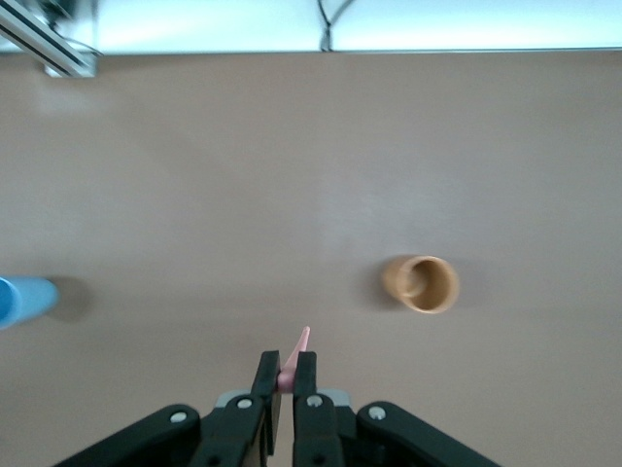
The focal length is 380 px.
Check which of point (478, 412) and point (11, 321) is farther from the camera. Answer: point (478, 412)
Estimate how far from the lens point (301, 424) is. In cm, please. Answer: about 10.4 centimetres
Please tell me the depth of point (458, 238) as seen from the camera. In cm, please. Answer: about 66.1 centimetres
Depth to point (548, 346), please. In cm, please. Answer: about 65.5 centimetres
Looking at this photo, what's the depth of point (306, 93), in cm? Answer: about 66.8 centimetres
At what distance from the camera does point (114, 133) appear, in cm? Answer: about 66.8 centimetres
